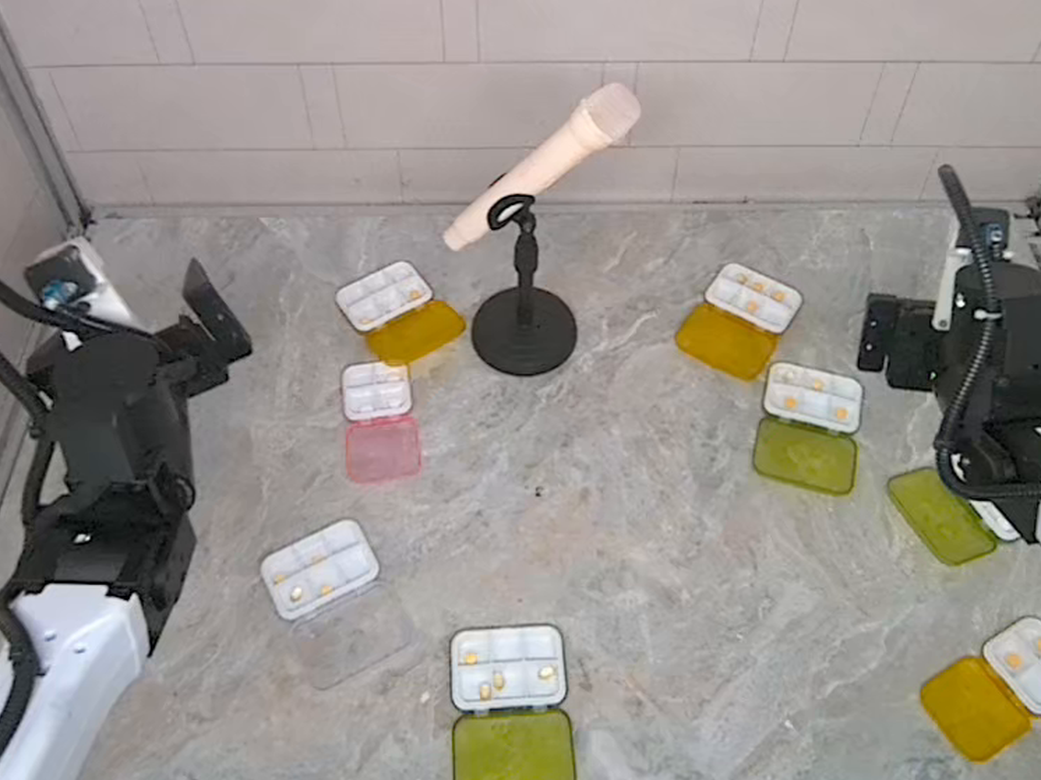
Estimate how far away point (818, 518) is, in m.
0.97
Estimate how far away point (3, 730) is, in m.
0.47
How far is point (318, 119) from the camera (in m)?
1.17
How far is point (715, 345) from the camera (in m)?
1.10
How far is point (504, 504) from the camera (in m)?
0.98
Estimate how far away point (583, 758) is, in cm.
82.9
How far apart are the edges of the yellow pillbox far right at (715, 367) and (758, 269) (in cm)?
13.0
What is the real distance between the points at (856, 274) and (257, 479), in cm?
69.1
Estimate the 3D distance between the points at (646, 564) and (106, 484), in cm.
51.4
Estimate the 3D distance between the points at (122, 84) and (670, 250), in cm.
64.1
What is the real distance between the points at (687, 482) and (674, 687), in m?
0.20
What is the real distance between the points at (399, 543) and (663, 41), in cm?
58.2
